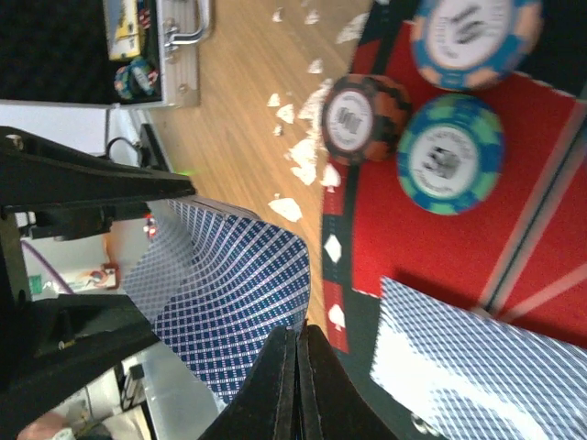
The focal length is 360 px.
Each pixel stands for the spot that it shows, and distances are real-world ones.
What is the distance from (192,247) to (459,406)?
132 millimetres

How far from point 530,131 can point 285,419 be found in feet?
0.397

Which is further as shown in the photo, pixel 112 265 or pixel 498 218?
pixel 112 265

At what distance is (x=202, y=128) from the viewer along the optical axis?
0.347 m

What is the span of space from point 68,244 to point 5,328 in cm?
78.0

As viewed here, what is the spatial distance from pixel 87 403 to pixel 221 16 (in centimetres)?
98.3

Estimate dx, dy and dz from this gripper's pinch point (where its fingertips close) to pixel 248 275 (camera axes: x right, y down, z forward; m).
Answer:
(-0.015, -0.016, 0.018)

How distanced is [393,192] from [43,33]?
0.464m

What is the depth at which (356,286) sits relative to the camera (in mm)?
201

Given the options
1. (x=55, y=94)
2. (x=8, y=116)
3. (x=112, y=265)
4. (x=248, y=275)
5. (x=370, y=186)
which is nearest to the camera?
(x=248, y=275)

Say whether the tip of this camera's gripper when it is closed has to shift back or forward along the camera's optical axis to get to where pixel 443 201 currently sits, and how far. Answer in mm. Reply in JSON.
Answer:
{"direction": "forward", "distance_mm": 41}

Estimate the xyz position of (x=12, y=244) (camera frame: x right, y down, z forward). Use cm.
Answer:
(-12.0, 1.0, 15.1)

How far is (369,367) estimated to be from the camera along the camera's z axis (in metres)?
0.201

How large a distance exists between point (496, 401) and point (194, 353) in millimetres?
118

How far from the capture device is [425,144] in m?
0.139

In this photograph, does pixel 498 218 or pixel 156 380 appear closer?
pixel 498 218

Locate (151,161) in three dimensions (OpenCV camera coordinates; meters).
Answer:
(-0.187, -0.078, 0.466)

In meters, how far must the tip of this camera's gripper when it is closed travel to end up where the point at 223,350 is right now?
0.028

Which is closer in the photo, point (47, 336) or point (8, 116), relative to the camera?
point (47, 336)

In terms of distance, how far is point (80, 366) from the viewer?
0.126 meters

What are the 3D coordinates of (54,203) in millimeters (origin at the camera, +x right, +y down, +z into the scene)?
(-75, -5, 111)

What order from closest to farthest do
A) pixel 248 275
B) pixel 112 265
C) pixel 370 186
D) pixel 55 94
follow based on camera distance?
pixel 248 275 < pixel 370 186 < pixel 55 94 < pixel 112 265

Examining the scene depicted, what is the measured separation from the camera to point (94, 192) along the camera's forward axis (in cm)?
11.7

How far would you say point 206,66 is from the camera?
12.63 inches

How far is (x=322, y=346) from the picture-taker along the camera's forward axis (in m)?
0.078

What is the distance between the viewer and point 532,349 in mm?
126

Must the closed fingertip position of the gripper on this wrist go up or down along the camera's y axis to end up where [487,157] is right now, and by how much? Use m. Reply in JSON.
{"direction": "up", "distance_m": 0.055}
